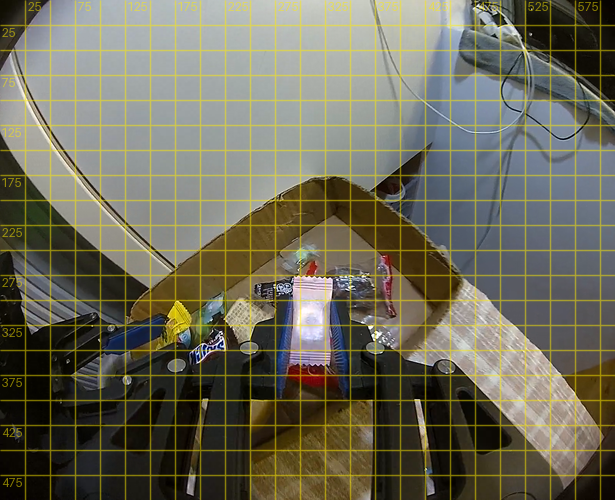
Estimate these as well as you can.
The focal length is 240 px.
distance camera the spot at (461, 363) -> 0.159 m
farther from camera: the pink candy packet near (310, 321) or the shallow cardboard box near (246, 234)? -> the shallow cardboard box
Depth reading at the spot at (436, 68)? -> 0.346 m
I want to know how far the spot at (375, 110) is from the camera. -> 0.332 m
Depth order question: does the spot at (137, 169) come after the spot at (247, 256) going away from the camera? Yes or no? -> no
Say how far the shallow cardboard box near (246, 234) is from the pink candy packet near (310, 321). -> 0.130 m
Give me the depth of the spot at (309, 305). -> 0.125 m
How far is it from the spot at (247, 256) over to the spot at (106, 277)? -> 0.309 m
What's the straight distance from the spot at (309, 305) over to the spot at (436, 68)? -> 0.538 m
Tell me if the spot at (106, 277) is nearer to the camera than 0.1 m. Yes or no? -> no
